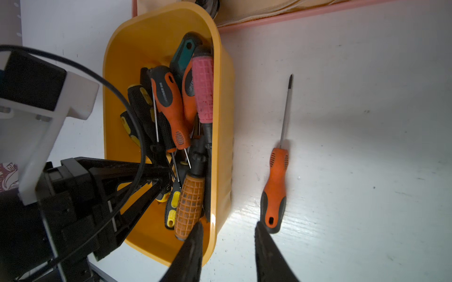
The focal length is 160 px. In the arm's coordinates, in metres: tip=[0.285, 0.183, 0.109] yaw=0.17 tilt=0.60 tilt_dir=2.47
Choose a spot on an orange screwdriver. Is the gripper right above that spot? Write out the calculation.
Orange screwdriver: pixel (272, 199)
Spot straight below the gripper: (262, 183)
Gap right in the picture ≈ 0.015 m
Gap up in the picture ≈ -0.007 m
Picture right, in the arm's axes = (cos(yaw), sin(yaw)) = (cos(0.17), sin(0.17)) = (0.986, 0.169)
Picture up, in the arm's axes = (-sin(yaw), cos(yaw)) = (-0.169, 0.986)
Move = gap right * picture right + gap up * picture up = 0.015 * (0.986, 0.169) + (-0.007) * (-0.169, 0.986) = (0.016, -0.004) m
Goal = tip + move = (0.285, 0.183) + (0.016, -0.004) = (0.301, 0.179) m
Length of the move = sqrt(0.016^2 + (-0.004)^2) = 0.016 m
Lined up (within 0.02 m)? 0.016 < 0.02, so yes
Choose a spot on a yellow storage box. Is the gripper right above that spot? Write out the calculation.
Yellow storage box: pixel (145, 41)
Spot straight below the gripper: (262, 183)
Gap right in the picture ≈ -0.140 m
Gap up in the picture ≈ 0.163 m
Picture right, in the arm's axes = (cos(yaw), sin(yaw)) = (cos(0.17), sin(0.17)) = (0.986, 0.169)
Picture up, in the arm's axes = (-sin(yaw), cos(yaw)) = (-0.169, 0.986)
Move = gap right * picture right + gap up * picture up = -0.140 * (0.986, 0.169) + 0.163 * (-0.169, 0.986) = (-0.166, 0.137) m
Goal = tip + move = (0.285, 0.183) + (-0.166, 0.137) = (0.119, 0.320) m
Length of the move = sqrt((-0.166)^2 + 0.137^2) = 0.215 m
Lined up (within 0.02 m)? 0.215 >= 0.02, so no
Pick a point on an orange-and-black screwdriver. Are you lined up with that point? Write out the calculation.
Orange-and-black screwdriver: pixel (165, 89)
Spot straight below the gripper: (262, 183)
Gap right in the picture ≈ -0.093 m
Gap up in the picture ≈ 0.098 m
Picture right, in the arm's axes = (cos(yaw), sin(yaw)) = (cos(0.17), sin(0.17)) = (0.986, 0.169)
Picture up, in the arm's axes = (-sin(yaw), cos(yaw)) = (-0.169, 0.986)
Move = gap right * picture right + gap up * picture up = -0.093 * (0.986, 0.169) + 0.098 * (-0.169, 0.986) = (-0.108, 0.081) m
Goal = tip + move = (0.285, 0.183) + (-0.108, 0.081) = (0.177, 0.264) m
Length of the move = sqrt((-0.108)^2 + 0.081^2) = 0.135 m
Lined up (within 0.02 m)? 0.135 >= 0.02, so no
